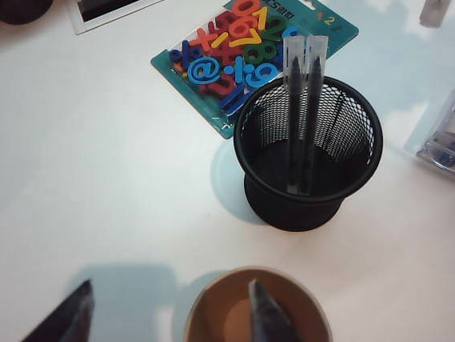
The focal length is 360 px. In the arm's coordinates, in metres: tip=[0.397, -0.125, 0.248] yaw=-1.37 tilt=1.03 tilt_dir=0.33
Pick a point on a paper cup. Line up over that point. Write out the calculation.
Paper cup: pixel (218, 322)
Where the gripper would land: (246, 335)
Gap right in the picture ≈ -0.016 m
Gap up in the picture ≈ 0.006 m
Picture right, in the arm's axes = (cos(yaw), sin(yaw)) = (cos(-1.37), sin(-1.37)) = (0.199, -0.980)
Picture up, in the arm's axes = (-sin(yaw), cos(yaw)) = (0.980, 0.199)
Move = gap right × picture right + gap up × picture up = -0.016 × (0.199, -0.980) + 0.006 × (0.980, 0.199) = (0.003, 0.017) m
Target = tip + move = (0.397, -0.125) + (0.003, 0.017) = (0.400, -0.108) m
Length of the move = √(0.003² + 0.017²) = 0.017 m
Lined up before the move (within 0.02 m)? 0.017 < 0.02, so yes
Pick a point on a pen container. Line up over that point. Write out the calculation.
Pen container: pixel (293, 212)
Where the gripper would land: (246, 335)
Gap right in the picture ≈ 0.042 m
Gap up in the picture ≈ 0.080 m
Picture right, in the arm's axes = (cos(yaw), sin(yaw)) = (cos(-1.37), sin(-1.37)) = (0.199, -0.980)
Picture up, in the arm's axes = (-sin(yaw), cos(yaw)) = (0.980, 0.199)
Move = gap right × picture right + gap up × picture up = 0.042 × (0.199, -0.980) + 0.080 × (0.980, 0.199) = (0.087, -0.025) m
Target = tip + move = (0.397, -0.125) + (0.087, -0.025) = (0.484, -0.150) m
Length of the move = √(0.087² + (-0.025)²) = 0.091 m
Lined up before the move (within 0.02 m)? 0.091 ≥ 0.02, so no
